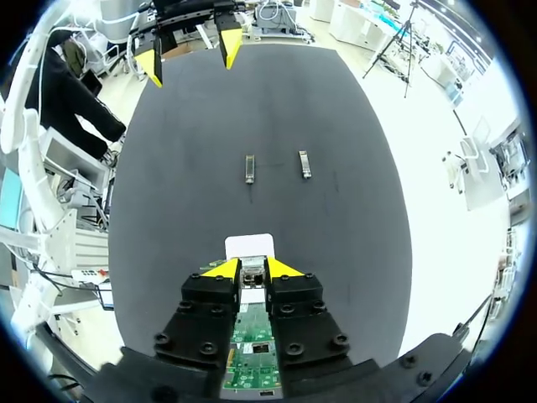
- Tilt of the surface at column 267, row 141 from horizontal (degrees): 0
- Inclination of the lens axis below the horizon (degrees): 76
